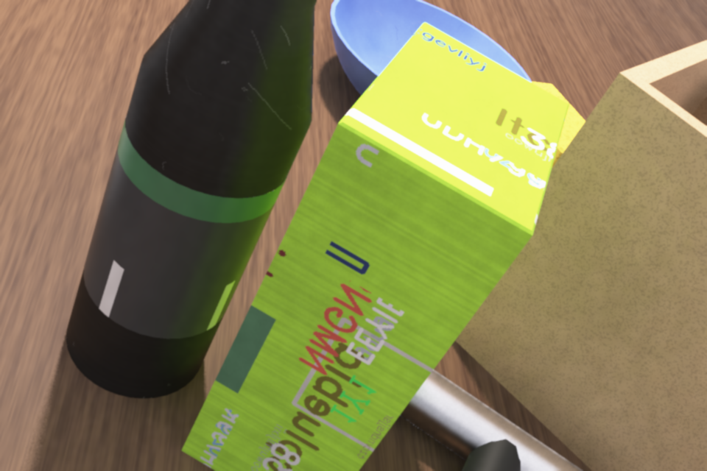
Question: Need depth of the box near (383, 260) from the camera. Measure in centimeters. Round it. Return JSON.
Answer: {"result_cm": 25}

Question: Need depth of point (110, 146) from the camera. Measure in centimeters. Round it. Return JSON.
Answer: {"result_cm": 45}

Question: Need depth of point (157, 210) from the camera. Measure in centimeters. Round it. Return JSON.
Answer: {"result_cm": 27}

